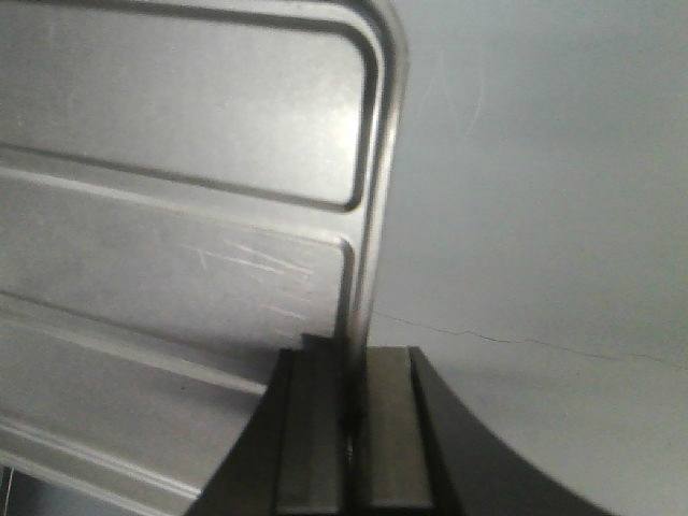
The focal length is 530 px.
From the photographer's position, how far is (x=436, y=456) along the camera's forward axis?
75 mm

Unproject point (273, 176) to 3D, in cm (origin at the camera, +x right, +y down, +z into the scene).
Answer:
(-1.5, -1.3, 11.2)

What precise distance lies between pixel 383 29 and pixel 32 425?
0.137 meters

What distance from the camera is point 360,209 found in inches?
4.29

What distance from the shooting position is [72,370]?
13.8 cm

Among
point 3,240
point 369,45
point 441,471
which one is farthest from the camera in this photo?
point 3,240

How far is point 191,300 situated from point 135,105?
0.147 ft

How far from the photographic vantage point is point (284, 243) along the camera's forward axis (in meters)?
0.115

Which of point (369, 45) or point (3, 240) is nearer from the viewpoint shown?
point (369, 45)

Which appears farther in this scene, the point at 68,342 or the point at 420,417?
the point at 68,342

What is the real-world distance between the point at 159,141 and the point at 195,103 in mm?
12

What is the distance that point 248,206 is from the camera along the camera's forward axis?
11.5cm

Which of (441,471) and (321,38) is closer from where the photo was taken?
(441,471)

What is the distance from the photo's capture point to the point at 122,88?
11.5 centimetres

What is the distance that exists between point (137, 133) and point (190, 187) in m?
0.016

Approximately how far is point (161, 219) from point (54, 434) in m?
0.074

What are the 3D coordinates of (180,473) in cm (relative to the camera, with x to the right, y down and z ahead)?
(-4.2, 6.0, 13.5)

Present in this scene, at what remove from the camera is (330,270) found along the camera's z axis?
113 millimetres

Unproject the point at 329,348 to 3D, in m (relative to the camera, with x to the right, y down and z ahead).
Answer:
(-0.003, 0.024, 0.113)

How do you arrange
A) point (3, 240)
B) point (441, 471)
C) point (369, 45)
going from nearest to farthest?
point (441, 471) < point (369, 45) < point (3, 240)

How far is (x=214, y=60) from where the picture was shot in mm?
111

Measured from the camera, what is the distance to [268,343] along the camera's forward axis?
12.2 cm

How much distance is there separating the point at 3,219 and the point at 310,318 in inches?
3.06
